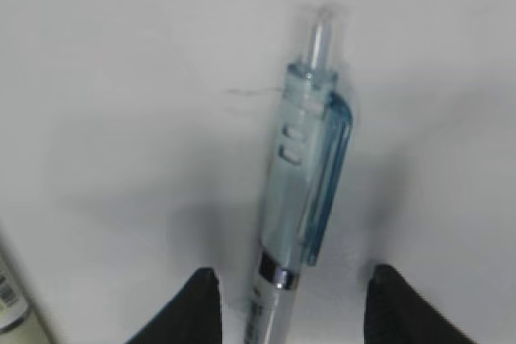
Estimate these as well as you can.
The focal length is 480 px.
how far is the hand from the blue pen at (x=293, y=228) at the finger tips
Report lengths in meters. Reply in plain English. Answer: The separation between the fingertips and the blue pen at (x=293, y=228) measures 0.017 m.
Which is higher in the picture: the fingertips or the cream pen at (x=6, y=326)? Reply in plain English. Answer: The fingertips are higher in the picture.
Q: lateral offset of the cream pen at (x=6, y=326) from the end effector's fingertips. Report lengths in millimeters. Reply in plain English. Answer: Centering the tool tip on the cream pen at (x=6, y=326) calls for a sideways translation of 75 mm left.
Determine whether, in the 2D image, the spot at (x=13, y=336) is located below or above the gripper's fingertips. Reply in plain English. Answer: The spot at (x=13, y=336) appears below the gripper's fingertips in the 2D image.
